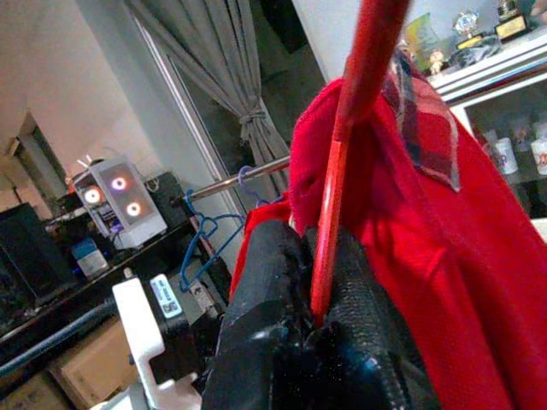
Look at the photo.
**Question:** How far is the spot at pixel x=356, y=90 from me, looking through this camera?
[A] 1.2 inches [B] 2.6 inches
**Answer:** B

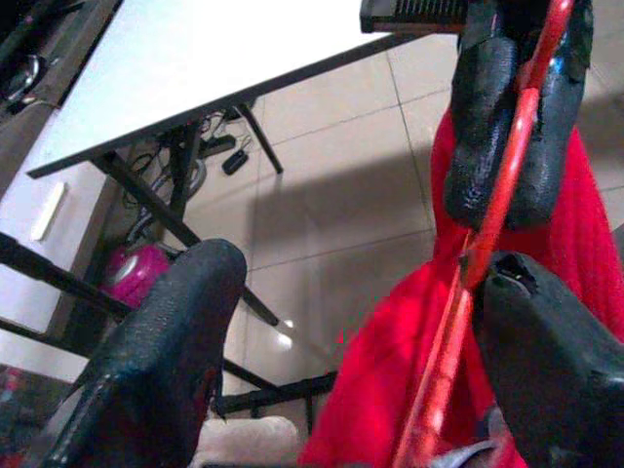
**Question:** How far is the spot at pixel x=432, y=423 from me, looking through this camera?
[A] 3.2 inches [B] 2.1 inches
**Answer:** A

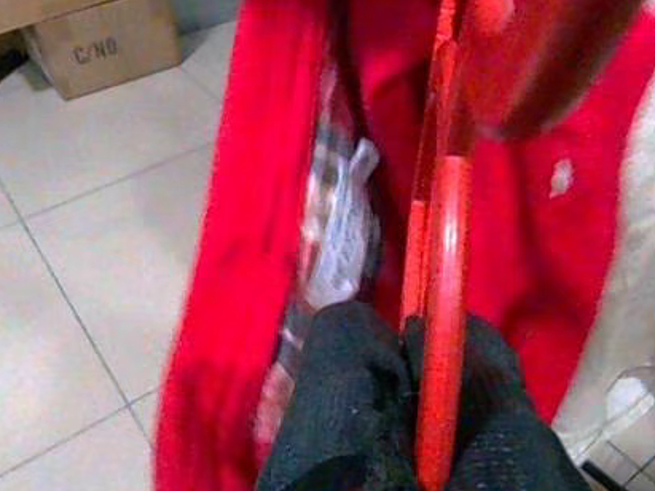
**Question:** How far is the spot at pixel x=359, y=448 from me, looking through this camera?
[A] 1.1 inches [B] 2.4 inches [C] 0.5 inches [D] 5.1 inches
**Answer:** B

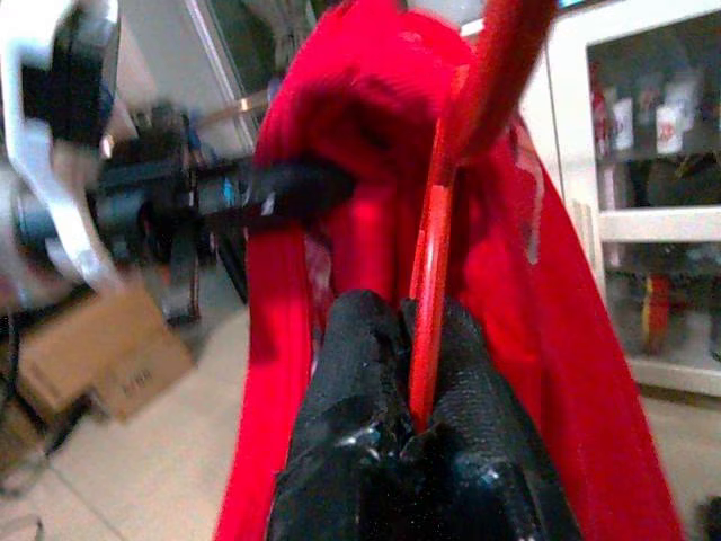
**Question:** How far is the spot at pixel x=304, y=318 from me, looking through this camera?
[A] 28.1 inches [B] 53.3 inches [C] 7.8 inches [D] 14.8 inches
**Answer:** C

